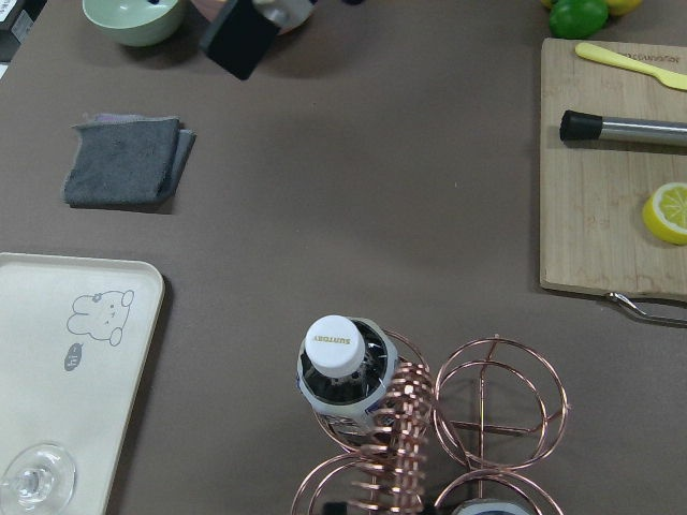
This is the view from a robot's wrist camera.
Q1. Estimate how far point (494, 305) lies from point (433, 422) in the physical scene. In inches, please. Tell me briefly.
A1. Straight line: 5.0 in.

Q2. Give the depth of point (224, 195) relative to the camera. In inches, please. Answer in a sentence.
A2. The camera is 22.2 in from point (224, 195).

Q3. Can you tell how far point (274, 121) is from the camera? In inches, please. Tell me briefly.
A3. Depth: 23.7 in.

Q4. So how far away from us is point (592, 334) in this picture? In inches, please. Answer in a sentence.
A4. The camera is 18.3 in from point (592, 334).

Q5. How far is point (433, 422) from me, looking through this camera? In inches, please. Tell me briefly.
A5. Approximately 17.2 in.

Q6. What's the 3D distance point (592, 334) to point (274, 121)? In inches, please. Answer in a sentence.
A6. I'd say 16.4 in.

